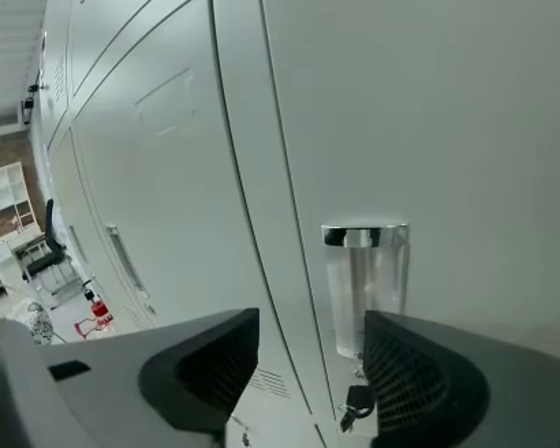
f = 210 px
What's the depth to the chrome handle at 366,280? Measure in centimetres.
10.5 cm from the camera.
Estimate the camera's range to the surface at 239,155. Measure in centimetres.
I'd say 11.1 cm.
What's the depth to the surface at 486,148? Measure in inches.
2.2 in.
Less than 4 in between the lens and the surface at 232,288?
no
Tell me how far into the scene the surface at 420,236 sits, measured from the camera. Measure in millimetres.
Roughly 84 mm from the viewpoint.
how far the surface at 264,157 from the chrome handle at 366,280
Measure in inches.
3.4 in
